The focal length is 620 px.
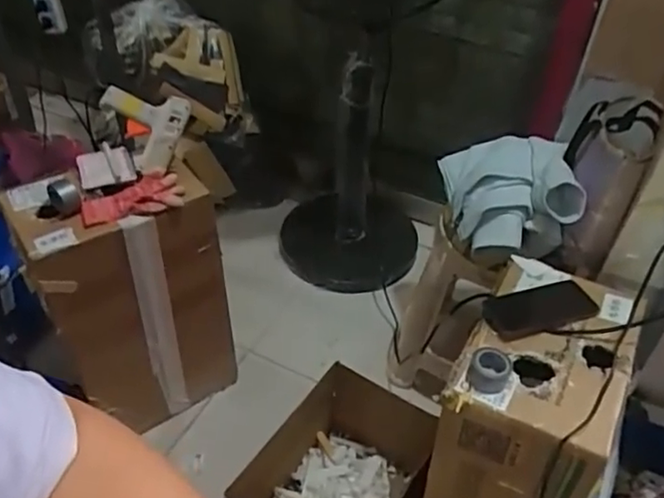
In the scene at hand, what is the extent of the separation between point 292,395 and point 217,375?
0.614 ft

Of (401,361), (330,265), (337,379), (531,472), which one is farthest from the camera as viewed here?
(330,265)

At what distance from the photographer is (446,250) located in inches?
50.08

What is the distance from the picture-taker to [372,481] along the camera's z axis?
124.8 centimetres

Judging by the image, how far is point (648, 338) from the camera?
3.527ft

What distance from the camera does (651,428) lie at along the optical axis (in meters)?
1.117

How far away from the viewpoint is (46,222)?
1.068 meters

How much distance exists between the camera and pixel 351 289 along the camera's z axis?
1.743 meters

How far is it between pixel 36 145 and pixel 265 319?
793mm

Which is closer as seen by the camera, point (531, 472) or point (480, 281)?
point (531, 472)

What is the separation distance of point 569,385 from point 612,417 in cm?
7.5

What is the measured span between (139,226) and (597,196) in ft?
2.757

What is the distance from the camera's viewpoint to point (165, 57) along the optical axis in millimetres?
1817

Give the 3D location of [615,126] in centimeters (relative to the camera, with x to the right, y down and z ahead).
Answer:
(54.5, -23.6, 118.6)

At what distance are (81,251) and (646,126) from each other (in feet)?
3.491

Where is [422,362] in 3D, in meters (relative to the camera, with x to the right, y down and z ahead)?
(0.210, 0.263, 1.428)

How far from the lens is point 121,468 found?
300 mm

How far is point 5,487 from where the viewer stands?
272 mm

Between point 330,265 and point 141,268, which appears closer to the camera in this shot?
point 141,268

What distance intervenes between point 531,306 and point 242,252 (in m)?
1.089

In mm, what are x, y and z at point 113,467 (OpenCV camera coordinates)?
(-106, 106, 299)

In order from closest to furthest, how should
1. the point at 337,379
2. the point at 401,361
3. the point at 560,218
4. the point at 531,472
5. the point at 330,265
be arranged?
the point at 531,472 < the point at 560,218 < the point at 337,379 < the point at 401,361 < the point at 330,265

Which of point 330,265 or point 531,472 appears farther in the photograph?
point 330,265
